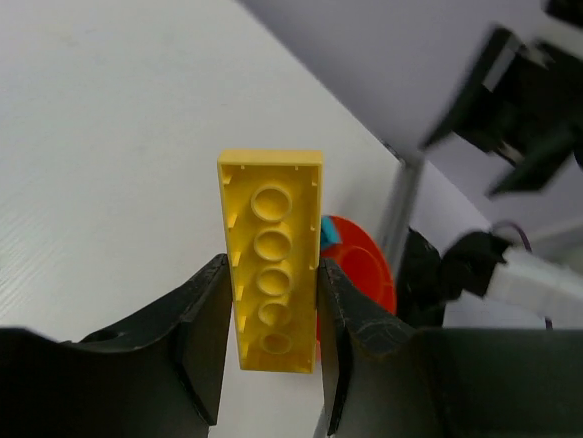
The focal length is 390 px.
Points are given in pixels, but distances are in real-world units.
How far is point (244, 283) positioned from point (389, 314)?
0.226ft

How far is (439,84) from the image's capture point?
0.665 metres

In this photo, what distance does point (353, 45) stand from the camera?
2.181 feet

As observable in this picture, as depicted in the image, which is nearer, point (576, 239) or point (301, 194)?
point (301, 194)

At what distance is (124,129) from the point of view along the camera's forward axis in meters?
0.433

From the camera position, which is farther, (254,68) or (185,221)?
(254,68)

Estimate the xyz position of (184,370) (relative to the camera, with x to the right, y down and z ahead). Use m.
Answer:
(-0.022, 0.031, 0.079)

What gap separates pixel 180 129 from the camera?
0.476 metres

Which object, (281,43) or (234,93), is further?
(281,43)

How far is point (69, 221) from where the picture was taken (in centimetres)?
36.7

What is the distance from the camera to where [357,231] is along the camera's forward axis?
44.8 centimetres

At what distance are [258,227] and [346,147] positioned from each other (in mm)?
537

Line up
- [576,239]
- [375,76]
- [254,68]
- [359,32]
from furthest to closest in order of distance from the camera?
1. [576,239]
2. [375,76]
3. [359,32]
4. [254,68]

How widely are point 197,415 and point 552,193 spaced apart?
2.755 ft

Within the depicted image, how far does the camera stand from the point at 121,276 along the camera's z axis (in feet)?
1.233

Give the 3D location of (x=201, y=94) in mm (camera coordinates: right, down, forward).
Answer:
(-118, -164, 515)

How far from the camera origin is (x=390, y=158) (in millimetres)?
710

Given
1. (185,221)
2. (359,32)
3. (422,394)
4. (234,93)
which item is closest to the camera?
(422,394)

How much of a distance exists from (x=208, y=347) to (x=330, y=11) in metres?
0.657

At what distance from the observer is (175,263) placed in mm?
412

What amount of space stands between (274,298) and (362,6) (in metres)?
0.607

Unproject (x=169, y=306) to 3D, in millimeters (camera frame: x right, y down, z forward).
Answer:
(-29, 21, 93)

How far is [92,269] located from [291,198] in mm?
302
